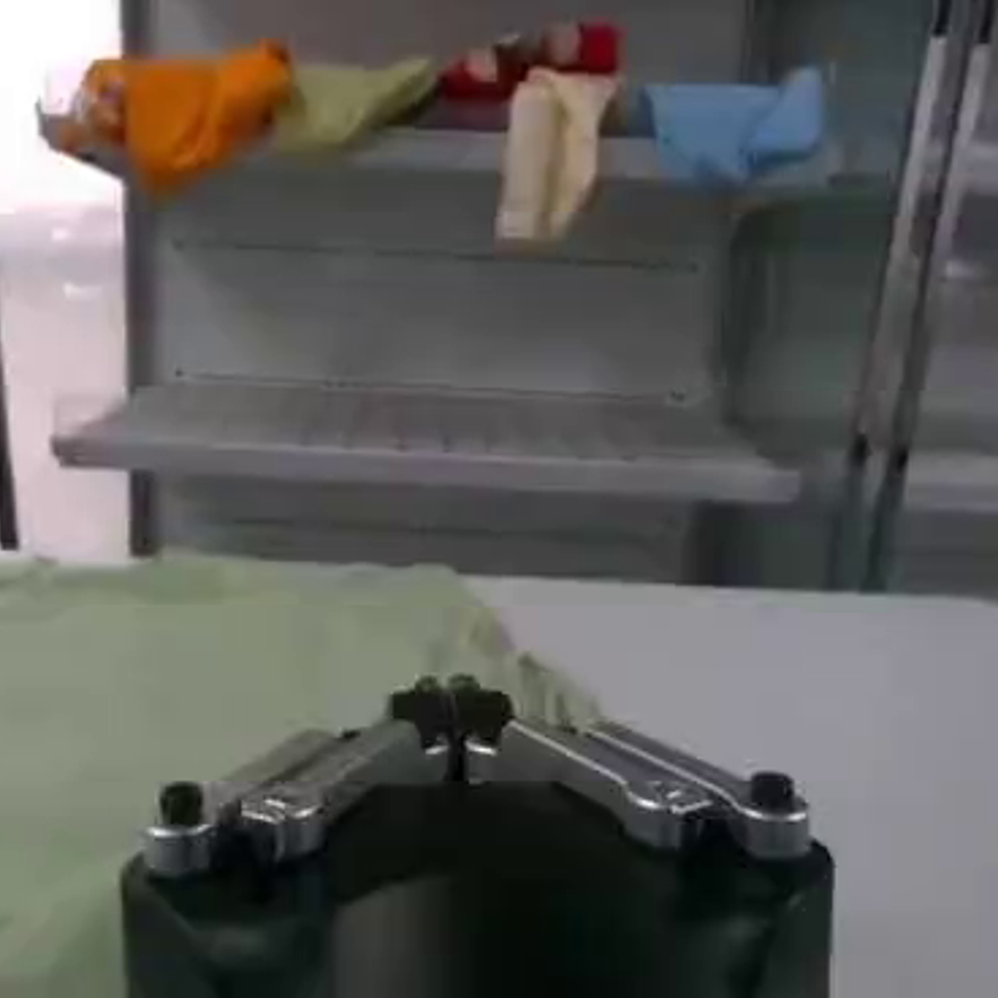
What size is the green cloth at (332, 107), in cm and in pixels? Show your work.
Real span ≈ 14.7 cm
Endpoints: (279, 109), (415, 105)
Span in the image = sqrt((415 - 279)^2 + (109 - 105)^2) = 136 px
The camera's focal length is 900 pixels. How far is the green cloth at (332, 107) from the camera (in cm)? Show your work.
Distance from the camera = focal length * real span / span in the image = 900 * 14.7 / 136 = 97.3 cm
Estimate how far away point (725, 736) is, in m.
0.38
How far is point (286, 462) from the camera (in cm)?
107.5
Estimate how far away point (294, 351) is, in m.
1.40
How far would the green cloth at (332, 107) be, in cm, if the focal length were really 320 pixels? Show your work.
Distance from the camera = focal length * real span / span in the image = 320 * 14.7 / 136 = 34.6 cm
